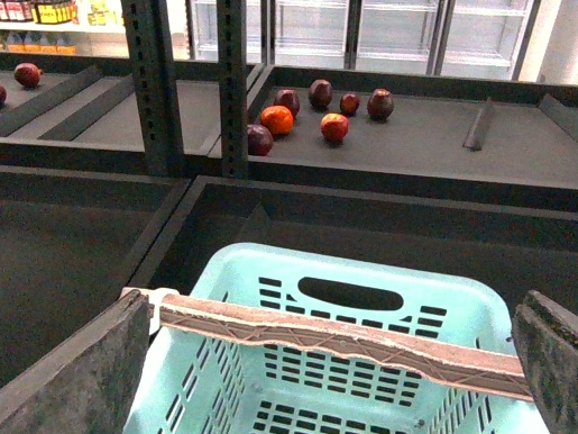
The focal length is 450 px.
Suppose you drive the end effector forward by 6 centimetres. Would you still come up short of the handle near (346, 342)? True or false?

true

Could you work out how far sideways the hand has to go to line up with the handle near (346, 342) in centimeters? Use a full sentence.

The side-to-side move that centers the gripper on the handle near (346, 342) is 2.4 centimetres right.

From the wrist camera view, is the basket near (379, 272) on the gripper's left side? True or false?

false

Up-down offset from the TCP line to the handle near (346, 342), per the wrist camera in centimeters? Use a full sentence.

In the end effector frame, the vertical misalignment between the approach axis and the handle near (346, 342) is 12.7 centimetres down.

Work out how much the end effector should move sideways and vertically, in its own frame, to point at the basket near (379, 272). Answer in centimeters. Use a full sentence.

The sideways and vertical offset from the gripper's axis to the basket near (379, 272) is 8.0 centimetres right and 20.1 centimetres down.

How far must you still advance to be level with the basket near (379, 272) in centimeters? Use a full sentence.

In the pointing direction, the distance still to close between the jaws and the basket near (379, 272) is 26.8 centimetres.

